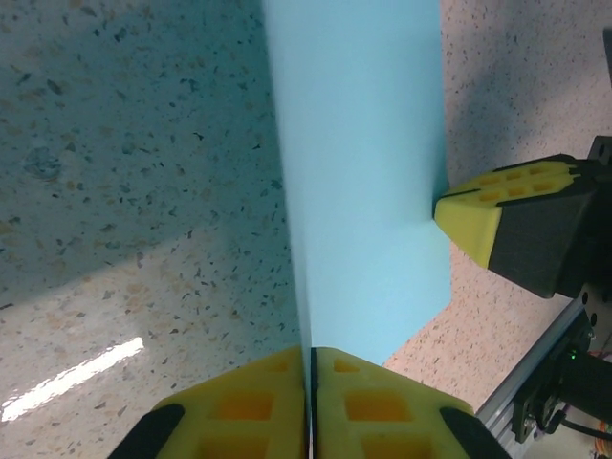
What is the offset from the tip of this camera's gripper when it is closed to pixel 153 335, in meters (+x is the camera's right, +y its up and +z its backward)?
(-0.052, -0.001, -0.031)

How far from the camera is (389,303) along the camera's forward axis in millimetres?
203

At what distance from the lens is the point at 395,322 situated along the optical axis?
0.21 meters

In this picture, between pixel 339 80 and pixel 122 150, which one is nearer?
pixel 122 150

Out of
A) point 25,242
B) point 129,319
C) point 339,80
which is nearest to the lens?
point 25,242

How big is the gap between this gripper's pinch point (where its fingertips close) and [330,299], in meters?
0.08

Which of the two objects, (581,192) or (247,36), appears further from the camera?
(581,192)

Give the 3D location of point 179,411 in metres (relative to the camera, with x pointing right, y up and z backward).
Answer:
(-0.021, -0.030, -0.062)

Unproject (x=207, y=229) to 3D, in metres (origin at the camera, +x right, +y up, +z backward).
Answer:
(-0.034, 0.000, -0.128)

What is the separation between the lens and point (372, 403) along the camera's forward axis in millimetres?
70

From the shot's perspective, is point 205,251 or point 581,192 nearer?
point 205,251

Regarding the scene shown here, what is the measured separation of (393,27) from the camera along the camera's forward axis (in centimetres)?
16.0

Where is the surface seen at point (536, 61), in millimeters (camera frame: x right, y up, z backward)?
(156, 113, -248)

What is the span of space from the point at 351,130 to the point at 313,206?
1.43 inches

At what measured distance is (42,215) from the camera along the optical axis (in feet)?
0.32

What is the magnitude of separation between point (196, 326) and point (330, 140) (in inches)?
3.49

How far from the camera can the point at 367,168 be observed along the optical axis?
169mm

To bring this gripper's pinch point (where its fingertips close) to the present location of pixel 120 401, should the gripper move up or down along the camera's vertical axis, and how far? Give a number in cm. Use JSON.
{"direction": "down", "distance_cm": 2.3}

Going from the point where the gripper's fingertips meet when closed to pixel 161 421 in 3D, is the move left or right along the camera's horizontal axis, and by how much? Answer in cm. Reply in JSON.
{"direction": "left", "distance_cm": 2.4}

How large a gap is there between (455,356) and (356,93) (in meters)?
0.21

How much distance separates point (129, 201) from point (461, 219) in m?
0.16

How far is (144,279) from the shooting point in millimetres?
118

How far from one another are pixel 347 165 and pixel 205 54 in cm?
7.3

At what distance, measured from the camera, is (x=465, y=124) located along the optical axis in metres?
0.21

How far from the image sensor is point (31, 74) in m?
0.09

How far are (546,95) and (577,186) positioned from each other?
0.14m

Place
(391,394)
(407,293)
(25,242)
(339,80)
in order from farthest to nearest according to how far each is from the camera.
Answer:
1. (407,293)
2. (339,80)
3. (25,242)
4. (391,394)
